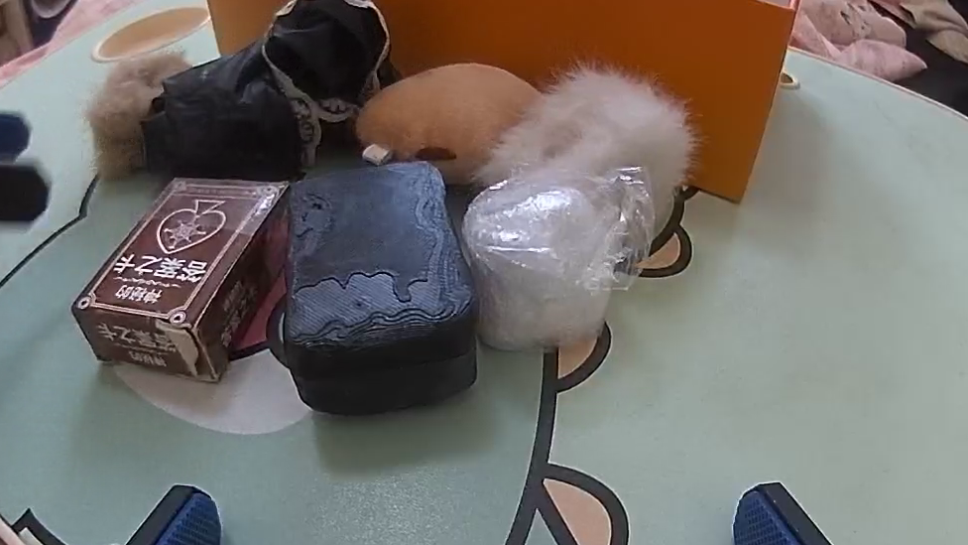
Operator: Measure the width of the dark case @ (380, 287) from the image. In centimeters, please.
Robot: The dark case @ (380, 287): about 3.8 centimeters.
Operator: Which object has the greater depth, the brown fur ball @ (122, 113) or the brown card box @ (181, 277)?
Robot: The brown fur ball.
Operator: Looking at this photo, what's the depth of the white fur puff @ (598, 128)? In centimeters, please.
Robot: Around 14.1 centimeters.
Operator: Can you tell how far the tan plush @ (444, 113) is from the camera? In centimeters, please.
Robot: Around 16.1 centimeters.
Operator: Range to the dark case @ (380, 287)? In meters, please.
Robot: I'd say 0.120 meters.
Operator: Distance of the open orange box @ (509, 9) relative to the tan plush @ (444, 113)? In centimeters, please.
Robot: About 4.7 centimeters apart.
